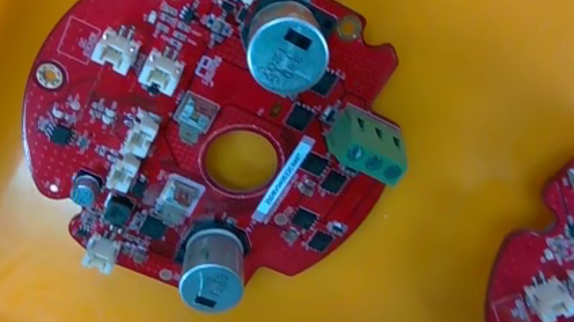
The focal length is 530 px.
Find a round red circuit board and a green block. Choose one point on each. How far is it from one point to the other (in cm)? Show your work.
Round red circuit board: at (215, 129), depth ≈ 13.0 cm
Green block: at (367, 146), depth ≈ 11.7 cm
Difference in the image plane ≈ 3.4 cm
Depth difference = 13.0 − 11.7 = 1.3 cm
Straight-line distance = √(difference in the image plane² + depth difference²) = √(3.4² + 1.3²) = 3.6 cm
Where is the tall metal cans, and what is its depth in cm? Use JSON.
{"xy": [280, 49], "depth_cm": 10.4}
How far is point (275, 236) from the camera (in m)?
0.14
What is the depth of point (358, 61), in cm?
12.3
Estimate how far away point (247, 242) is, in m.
0.14
